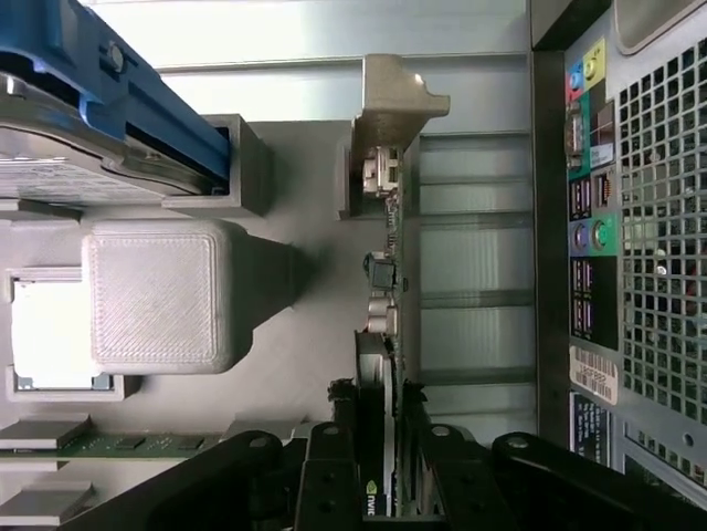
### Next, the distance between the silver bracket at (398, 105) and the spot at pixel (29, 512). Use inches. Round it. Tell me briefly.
The estimated distance from the spot at pixel (29, 512) to the silver bracket at (398, 105) is 10in.

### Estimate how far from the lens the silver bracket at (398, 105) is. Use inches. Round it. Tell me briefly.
The camera is separated from the silver bracket at (398, 105) by 4in.

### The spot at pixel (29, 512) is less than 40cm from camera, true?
yes

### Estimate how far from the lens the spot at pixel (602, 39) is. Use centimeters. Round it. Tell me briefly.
In this image, the depth of the spot at pixel (602, 39) is roughly 17cm.

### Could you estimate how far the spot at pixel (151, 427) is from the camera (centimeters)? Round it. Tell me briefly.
The distance between the lens and the spot at pixel (151, 427) is 22cm.

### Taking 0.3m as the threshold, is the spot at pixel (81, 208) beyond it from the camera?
no

